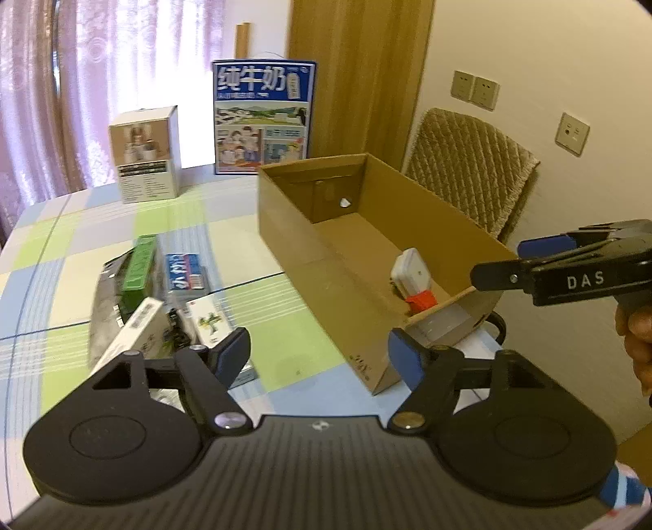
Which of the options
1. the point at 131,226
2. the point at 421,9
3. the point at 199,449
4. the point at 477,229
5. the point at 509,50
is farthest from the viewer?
the point at 421,9

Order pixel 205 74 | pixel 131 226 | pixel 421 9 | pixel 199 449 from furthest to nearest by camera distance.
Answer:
pixel 205 74 → pixel 421 9 → pixel 131 226 → pixel 199 449

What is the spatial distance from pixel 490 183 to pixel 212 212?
0.71 m

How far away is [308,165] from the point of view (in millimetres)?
483

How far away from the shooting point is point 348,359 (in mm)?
343

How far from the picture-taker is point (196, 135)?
1365mm

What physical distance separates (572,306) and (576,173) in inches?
14.28

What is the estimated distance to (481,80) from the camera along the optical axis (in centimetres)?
70.1

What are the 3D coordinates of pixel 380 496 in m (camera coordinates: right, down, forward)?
(0.010, 0.040, 0.039)

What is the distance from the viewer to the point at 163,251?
466 millimetres

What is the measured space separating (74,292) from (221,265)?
0.26 m

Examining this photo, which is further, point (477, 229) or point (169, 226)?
point (169, 226)

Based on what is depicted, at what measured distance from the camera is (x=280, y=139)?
2.155ft

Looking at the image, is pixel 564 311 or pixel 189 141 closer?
pixel 564 311

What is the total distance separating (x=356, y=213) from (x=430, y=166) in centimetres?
45.4

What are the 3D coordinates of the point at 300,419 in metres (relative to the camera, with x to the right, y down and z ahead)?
(-0.004, 0.036, 0.061)

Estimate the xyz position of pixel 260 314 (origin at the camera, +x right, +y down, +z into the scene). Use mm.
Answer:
(-80, 73, 394)

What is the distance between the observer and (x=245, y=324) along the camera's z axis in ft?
1.24

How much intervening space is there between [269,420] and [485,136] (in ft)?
2.93

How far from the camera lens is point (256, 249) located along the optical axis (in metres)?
0.50

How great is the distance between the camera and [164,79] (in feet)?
3.69

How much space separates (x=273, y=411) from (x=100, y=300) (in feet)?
0.82

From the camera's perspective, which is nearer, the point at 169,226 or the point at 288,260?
the point at 288,260
